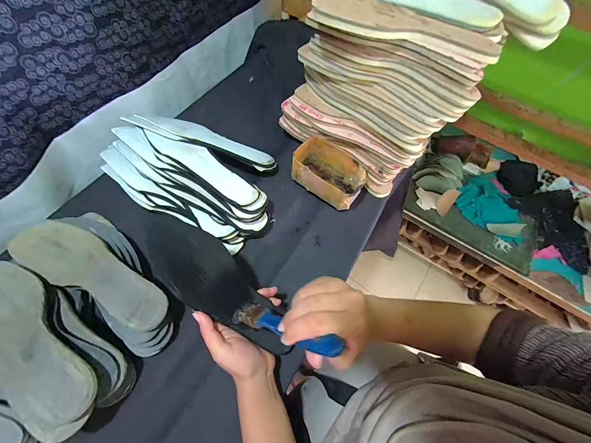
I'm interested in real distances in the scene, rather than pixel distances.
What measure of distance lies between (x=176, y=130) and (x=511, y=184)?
1.038m

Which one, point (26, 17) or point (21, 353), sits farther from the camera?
point (26, 17)

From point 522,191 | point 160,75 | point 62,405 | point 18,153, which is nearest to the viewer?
point 62,405

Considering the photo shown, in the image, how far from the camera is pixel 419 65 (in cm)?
33.5

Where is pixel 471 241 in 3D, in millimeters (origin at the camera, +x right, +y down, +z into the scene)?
(529, 60, 757)

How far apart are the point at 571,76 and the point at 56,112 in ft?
4.384

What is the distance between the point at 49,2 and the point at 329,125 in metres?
0.522

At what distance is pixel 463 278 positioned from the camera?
1.121 metres

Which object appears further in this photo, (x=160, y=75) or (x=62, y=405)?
(x=160, y=75)

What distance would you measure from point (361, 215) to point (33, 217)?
26.59 inches

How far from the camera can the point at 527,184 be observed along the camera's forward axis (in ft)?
2.865

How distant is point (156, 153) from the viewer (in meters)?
0.410

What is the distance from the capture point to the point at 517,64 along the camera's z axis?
839mm

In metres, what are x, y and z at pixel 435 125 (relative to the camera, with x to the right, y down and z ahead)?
(0.203, -0.139, 0.367)

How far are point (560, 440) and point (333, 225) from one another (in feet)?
1.095

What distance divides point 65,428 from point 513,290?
1230 millimetres

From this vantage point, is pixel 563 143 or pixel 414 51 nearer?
pixel 414 51

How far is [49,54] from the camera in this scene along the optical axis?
1.535ft

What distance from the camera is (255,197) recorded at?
1.326 feet

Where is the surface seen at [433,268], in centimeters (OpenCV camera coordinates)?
(73.3, 25.1, 133.6)

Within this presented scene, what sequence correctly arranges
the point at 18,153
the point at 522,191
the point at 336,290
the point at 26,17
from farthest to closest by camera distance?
the point at 522,191 > the point at 18,153 > the point at 26,17 > the point at 336,290

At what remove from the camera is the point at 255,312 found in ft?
0.953

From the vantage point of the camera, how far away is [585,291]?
0.716 m
